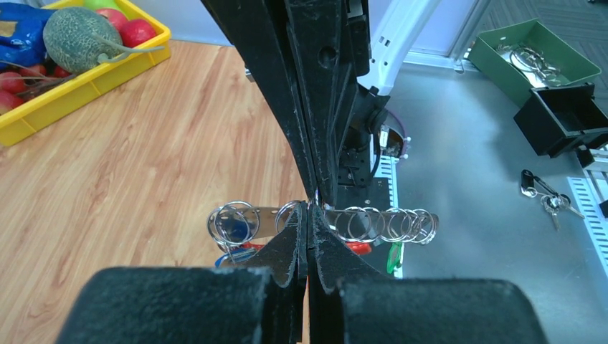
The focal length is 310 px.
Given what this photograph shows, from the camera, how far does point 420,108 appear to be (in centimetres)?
65.8

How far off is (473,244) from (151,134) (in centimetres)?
59.7

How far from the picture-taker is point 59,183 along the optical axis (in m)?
0.51

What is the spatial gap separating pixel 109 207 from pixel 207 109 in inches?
9.83

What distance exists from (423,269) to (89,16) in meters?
0.71

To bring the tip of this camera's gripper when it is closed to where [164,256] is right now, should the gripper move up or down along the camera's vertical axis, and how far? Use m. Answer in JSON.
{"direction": "down", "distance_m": 0.105}

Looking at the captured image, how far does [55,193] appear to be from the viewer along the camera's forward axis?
0.50 meters

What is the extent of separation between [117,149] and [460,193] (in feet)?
2.04

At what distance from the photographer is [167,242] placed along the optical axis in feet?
1.55

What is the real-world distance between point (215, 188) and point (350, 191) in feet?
0.76

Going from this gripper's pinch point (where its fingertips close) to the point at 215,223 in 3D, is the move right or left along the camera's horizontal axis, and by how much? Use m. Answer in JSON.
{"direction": "left", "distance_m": 0.050}

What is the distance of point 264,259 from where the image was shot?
3.28 inches

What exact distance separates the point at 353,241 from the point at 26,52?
0.67 m

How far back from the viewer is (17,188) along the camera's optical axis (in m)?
0.50

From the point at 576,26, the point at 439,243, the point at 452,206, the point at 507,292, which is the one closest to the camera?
the point at 507,292

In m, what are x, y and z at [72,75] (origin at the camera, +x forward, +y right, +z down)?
(0.573, -0.445, -0.186)

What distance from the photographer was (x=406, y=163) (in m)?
0.58

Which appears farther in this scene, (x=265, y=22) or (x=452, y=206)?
(x=452, y=206)

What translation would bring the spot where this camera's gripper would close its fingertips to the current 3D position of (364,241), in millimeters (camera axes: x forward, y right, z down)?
(40, 35, 23)

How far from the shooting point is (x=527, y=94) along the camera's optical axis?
648 millimetres

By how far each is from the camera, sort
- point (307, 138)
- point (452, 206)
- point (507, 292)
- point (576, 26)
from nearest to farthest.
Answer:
point (507, 292) < point (307, 138) < point (452, 206) < point (576, 26)

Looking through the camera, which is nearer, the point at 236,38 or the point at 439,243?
the point at 236,38

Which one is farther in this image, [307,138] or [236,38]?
[307,138]

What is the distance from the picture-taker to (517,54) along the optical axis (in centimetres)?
76.2

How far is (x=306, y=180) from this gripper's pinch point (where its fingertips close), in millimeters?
21

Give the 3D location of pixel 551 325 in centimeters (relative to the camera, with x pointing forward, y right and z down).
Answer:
(44.9, 35.4, 22.0)

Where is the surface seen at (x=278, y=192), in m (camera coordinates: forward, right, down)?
(0.530, -0.053, 0.030)
